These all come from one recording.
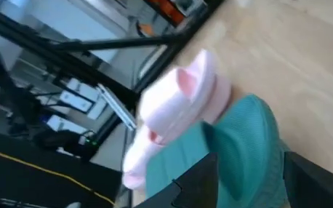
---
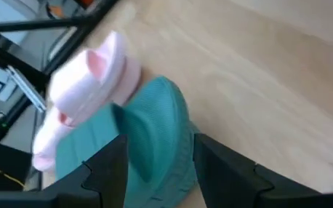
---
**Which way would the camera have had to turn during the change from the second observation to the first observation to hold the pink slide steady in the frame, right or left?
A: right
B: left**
A

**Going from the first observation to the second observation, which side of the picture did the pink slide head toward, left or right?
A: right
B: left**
B

